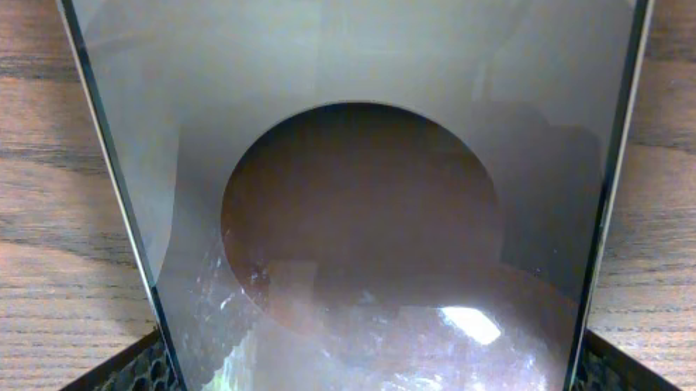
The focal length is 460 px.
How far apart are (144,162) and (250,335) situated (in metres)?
0.04

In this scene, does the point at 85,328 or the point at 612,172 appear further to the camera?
the point at 85,328

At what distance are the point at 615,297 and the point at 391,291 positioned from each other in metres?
0.04

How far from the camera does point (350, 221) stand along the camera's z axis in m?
0.08

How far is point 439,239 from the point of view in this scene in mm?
79

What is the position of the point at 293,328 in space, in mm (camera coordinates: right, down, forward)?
(-10, 25, 87)

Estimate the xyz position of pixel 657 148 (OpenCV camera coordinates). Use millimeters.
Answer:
(52, -8, 75)

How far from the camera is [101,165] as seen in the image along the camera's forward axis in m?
0.08

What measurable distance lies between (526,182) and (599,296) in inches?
1.30

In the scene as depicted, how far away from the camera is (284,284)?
8.4cm

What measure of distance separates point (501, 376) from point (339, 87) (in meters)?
0.06

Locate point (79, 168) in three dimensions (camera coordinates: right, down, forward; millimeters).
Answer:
(-47, -5, 82)

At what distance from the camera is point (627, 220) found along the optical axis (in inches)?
3.19

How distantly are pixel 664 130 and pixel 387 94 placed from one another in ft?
0.15

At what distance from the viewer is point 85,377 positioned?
6.7cm

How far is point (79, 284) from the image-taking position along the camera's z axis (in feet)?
0.30

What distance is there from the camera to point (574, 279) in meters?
0.08

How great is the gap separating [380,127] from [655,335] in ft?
0.24

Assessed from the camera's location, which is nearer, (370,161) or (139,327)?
(370,161)

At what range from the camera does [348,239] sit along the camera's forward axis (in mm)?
80

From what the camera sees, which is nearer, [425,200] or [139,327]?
[425,200]
